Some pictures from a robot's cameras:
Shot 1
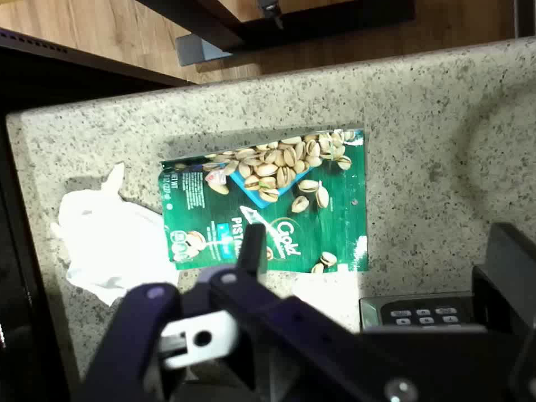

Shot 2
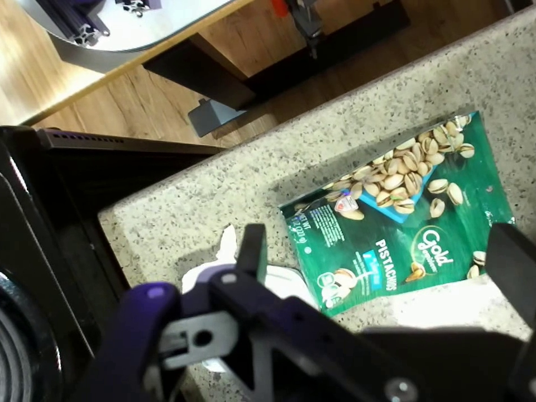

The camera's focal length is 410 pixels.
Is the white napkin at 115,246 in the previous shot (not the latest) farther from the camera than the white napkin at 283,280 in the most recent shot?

yes

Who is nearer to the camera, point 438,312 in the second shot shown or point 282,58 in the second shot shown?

point 438,312 in the second shot shown

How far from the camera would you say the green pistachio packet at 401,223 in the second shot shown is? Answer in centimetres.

34.2 cm

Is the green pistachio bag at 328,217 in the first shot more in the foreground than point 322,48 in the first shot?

yes

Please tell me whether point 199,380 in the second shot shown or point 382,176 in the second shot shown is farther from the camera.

point 199,380 in the second shot shown

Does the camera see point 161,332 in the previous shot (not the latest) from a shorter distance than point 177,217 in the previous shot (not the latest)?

yes

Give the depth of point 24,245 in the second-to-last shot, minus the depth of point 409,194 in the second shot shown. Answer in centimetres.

12.0 cm

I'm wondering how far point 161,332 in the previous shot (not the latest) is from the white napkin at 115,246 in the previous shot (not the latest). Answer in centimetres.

38.9 cm

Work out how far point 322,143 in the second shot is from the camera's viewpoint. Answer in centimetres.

38.2 cm

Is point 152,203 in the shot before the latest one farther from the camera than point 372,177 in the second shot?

yes

